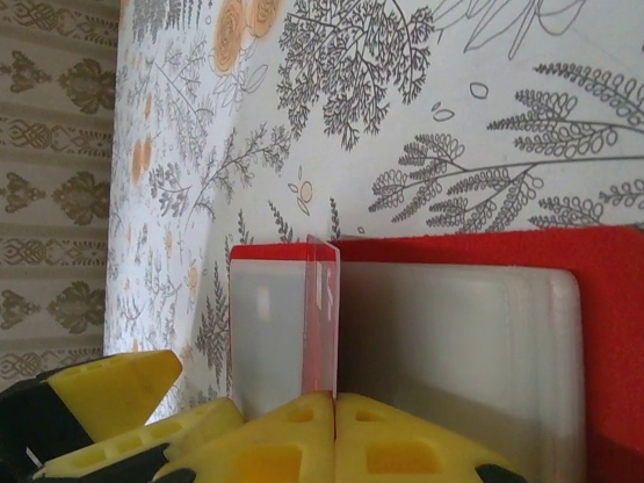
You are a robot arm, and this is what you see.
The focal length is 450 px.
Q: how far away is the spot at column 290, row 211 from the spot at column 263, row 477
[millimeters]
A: 103 mm
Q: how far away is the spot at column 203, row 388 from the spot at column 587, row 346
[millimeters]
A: 204 mm
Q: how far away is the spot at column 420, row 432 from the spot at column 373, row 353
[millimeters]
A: 37 mm
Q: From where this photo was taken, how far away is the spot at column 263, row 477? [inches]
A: 2.9 in
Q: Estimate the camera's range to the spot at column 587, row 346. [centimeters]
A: 7.2 cm
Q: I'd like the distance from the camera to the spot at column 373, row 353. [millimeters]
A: 109 mm
